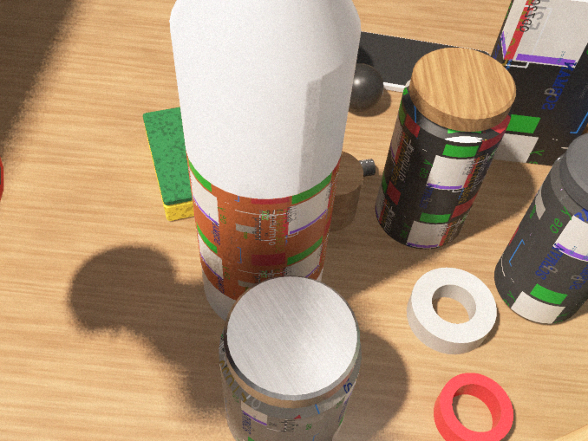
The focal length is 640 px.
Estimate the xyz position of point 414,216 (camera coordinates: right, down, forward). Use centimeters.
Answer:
(8.9, -0.3, 47.0)

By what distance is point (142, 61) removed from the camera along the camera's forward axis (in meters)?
0.622

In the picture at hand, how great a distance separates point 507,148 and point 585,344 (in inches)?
7.08

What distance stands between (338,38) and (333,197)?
0.122 meters

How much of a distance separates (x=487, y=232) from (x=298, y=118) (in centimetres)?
28.3

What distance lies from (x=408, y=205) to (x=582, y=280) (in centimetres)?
12.7

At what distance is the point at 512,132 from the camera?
53.9cm

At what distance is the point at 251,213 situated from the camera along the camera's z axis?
1.128 feet

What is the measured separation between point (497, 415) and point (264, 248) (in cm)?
19.4

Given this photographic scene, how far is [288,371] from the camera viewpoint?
1.059ft

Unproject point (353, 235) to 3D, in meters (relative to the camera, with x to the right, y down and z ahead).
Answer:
(0.048, 0.012, 0.512)

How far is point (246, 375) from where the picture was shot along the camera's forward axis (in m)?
0.320

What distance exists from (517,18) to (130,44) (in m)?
0.368

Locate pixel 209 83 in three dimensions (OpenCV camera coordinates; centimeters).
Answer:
(-3.7, -5.9, 27.9)

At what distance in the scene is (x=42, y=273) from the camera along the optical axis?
0.478 meters

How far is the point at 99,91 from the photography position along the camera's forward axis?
0.594 meters

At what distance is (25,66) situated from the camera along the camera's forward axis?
60.9 cm

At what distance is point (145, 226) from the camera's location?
0.508m
